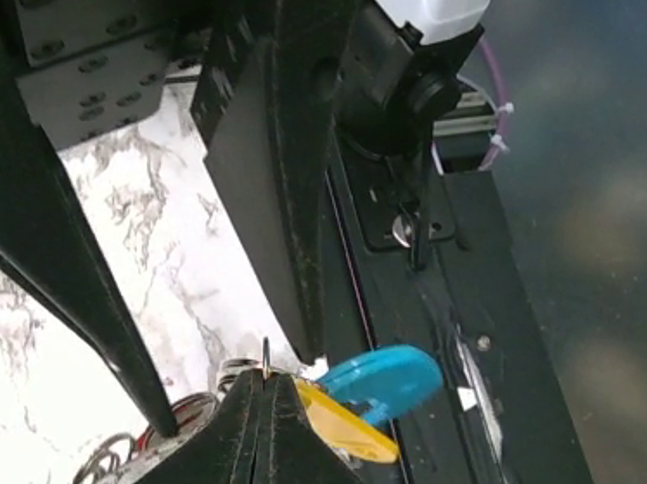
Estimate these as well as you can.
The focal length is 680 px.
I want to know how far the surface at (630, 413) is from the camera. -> Approximately 48.0 cm
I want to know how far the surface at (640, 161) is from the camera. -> Approximately 57.9 cm
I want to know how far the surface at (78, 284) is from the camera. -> Approximately 13.1 cm
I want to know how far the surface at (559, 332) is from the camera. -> Approximately 49.9 cm
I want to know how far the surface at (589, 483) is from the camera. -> Approximately 45.3 cm
